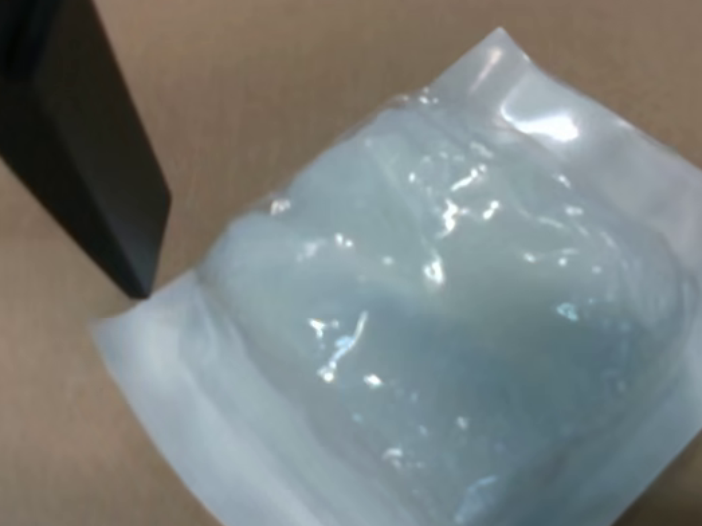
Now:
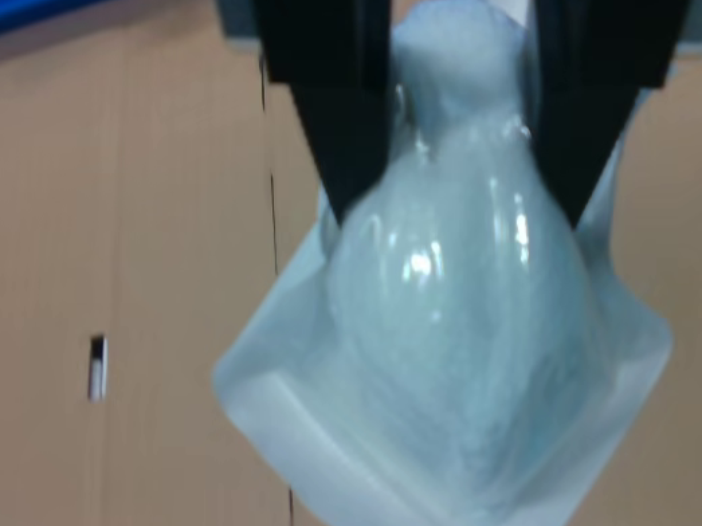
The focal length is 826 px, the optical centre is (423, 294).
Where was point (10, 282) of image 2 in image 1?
out of view
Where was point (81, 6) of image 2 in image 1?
out of view
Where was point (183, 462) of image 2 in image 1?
out of view
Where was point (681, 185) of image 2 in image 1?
out of view
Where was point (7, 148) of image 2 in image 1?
out of view
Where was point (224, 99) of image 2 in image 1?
out of view
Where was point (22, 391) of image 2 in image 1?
out of view
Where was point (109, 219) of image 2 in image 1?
out of view
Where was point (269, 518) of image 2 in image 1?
out of view
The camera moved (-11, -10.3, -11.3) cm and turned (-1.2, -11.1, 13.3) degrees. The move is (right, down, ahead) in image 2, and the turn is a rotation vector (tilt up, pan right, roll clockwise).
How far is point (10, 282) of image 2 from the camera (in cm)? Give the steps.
In image 1: out of view, so can't triangulate
Estimated depth ≈ 37.6 cm
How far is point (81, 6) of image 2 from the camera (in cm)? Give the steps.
In image 1: out of view, so can't triangulate
Estimated depth ≈ 43.3 cm
